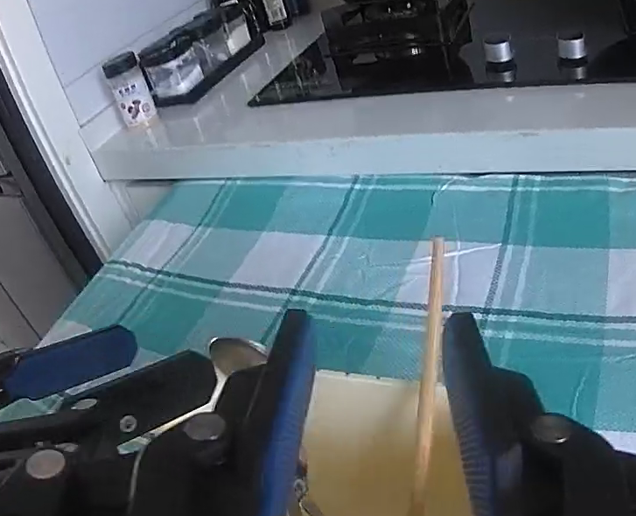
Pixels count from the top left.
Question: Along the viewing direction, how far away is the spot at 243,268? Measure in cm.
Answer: It's 52.8cm away.

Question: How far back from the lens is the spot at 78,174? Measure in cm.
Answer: The depth is 73.3cm.

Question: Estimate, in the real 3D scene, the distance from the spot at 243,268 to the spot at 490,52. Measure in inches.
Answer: About 14.4in apart.

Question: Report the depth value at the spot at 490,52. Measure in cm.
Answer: It's roughly 56.3cm from the lens.

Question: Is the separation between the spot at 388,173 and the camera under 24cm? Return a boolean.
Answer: False

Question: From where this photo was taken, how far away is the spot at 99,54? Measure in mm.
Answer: 738mm from the camera.

